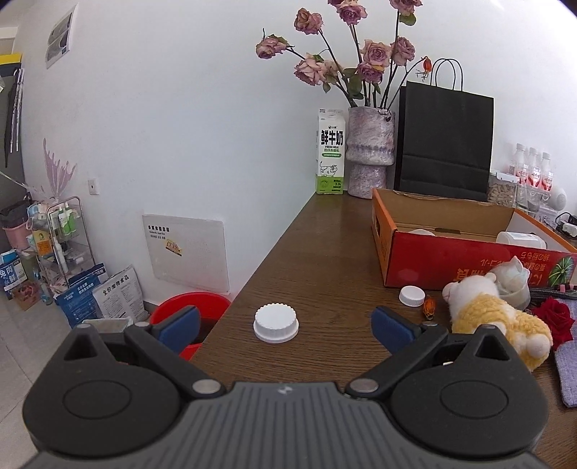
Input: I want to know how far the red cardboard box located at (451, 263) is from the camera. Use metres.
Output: 0.264
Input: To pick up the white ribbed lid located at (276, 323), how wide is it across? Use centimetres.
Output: 4.1
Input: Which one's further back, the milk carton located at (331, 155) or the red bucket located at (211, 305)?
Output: red bucket
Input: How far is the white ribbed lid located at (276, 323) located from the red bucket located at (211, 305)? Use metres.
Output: 0.861
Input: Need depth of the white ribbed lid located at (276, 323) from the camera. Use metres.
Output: 0.225
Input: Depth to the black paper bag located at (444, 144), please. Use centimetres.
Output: 56.5
